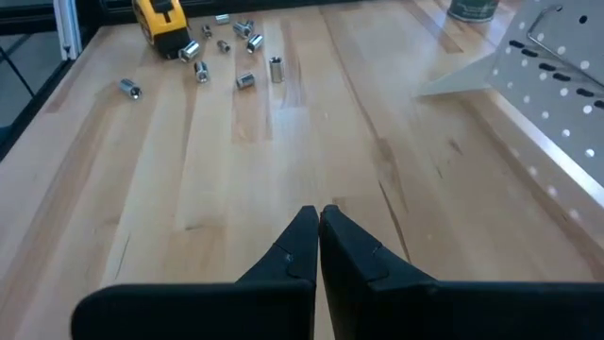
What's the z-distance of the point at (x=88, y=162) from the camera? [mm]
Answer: 299 millimeters
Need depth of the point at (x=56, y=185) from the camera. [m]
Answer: 0.281 meters
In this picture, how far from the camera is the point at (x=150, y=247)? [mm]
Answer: 235 millimeters
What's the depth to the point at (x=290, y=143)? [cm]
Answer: 30.6 centimeters
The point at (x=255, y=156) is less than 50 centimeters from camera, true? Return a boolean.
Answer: True
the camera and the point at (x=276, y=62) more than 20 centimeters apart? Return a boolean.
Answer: True
